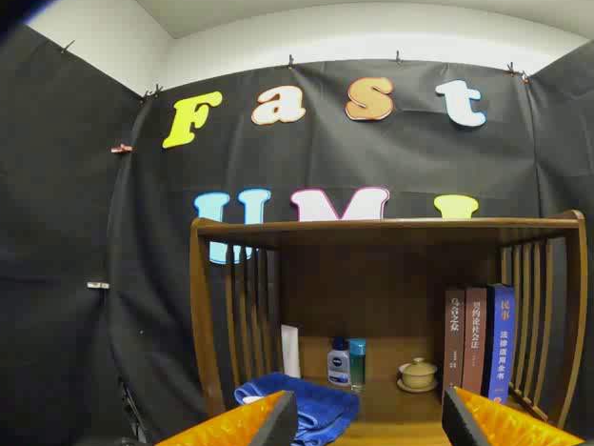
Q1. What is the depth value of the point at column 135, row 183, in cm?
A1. 138

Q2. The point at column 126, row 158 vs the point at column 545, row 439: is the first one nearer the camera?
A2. no

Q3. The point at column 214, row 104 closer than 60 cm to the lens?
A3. no

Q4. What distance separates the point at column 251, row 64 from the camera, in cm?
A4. 152

